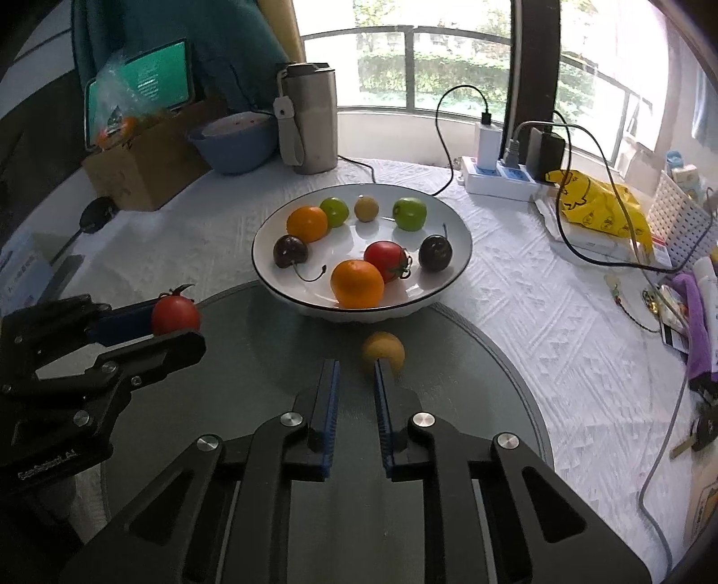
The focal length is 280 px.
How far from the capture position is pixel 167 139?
31.5 centimetres

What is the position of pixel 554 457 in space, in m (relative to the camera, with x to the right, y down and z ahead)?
(0.120, 0.098, 0.112)

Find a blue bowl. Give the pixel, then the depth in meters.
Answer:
(234, 144), 0.336 meters

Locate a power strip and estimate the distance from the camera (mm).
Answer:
(498,180), 291 mm

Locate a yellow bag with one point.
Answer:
(596, 207)

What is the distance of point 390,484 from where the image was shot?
119 millimetres

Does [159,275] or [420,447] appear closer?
[420,447]

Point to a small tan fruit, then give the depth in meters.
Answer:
(383, 348), 0.150 meters

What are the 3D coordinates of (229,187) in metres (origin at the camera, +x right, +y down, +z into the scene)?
(-0.193, -0.163, 0.370)

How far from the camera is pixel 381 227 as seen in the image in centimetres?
26.1

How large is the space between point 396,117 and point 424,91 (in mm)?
282

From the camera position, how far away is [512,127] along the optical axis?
12.79 inches

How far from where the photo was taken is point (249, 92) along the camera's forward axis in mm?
426

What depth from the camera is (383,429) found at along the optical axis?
0.08 m

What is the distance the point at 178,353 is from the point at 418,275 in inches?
6.70

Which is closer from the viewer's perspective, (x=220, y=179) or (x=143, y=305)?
(x=143, y=305)

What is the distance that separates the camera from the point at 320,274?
0.22 m

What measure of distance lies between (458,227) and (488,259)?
0.04 metres

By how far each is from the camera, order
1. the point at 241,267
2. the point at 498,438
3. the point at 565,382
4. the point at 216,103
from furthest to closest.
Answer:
the point at 216,103
the point at 241,267
the point at 565,382
the point at 498,438

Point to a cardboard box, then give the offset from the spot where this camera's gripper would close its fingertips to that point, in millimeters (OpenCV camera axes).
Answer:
(142, 166), offset (-321, -228, 162)

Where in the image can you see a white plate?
(359, 235)

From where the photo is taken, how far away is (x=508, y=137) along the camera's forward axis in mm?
352

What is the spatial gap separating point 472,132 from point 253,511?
1.86 metres
